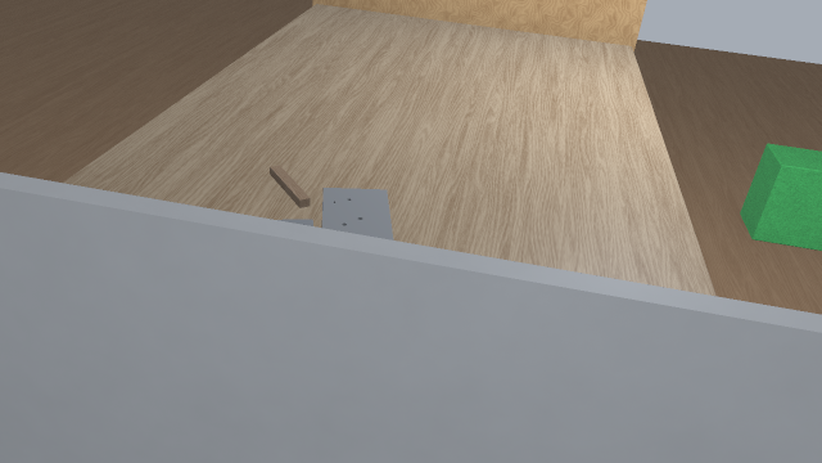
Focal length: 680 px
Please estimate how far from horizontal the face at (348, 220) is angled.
0 degrees
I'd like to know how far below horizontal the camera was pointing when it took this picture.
31 degrees
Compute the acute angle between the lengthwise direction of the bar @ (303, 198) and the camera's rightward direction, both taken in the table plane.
59 degrees
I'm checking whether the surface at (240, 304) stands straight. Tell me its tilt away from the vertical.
0 degrees
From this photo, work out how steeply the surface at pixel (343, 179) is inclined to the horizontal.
0 degrees
